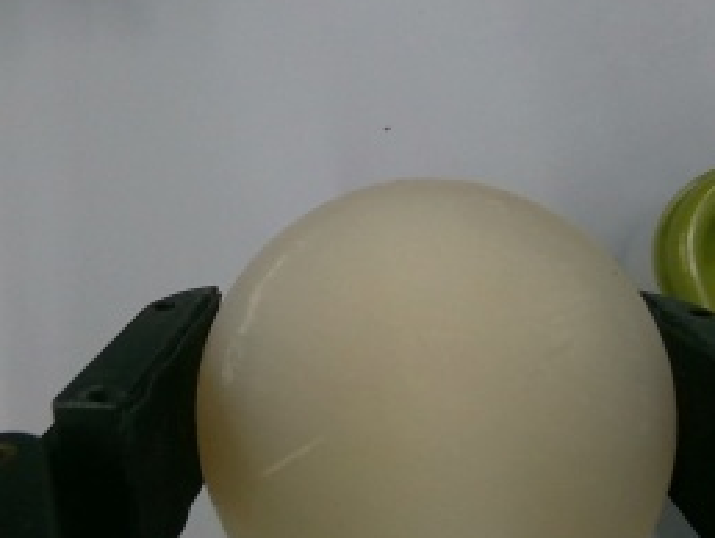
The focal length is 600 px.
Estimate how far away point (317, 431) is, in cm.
7.2
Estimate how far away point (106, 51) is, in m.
0.187
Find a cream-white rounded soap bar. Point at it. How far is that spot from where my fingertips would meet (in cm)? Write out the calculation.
Where the fingertips would meet: pixel (409, 326), depth ≈ 11.2 cm
Cream-white rounded soap bar: pixel (439, 425), depth ≈ 7.0 cm
Ahead = object depth - fingertip depth = 7.0 - 11.2 = -4.2 cm
Right of the fingertips ≈ 0.0 cm
Down from the fingertips ≈ 0.9 cm
Straight-line distance = √(ahead² + right² + down²) = √((-4.2)² + 0.0² + 0.9²) = 4.3 cm
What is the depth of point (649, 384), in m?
0.075
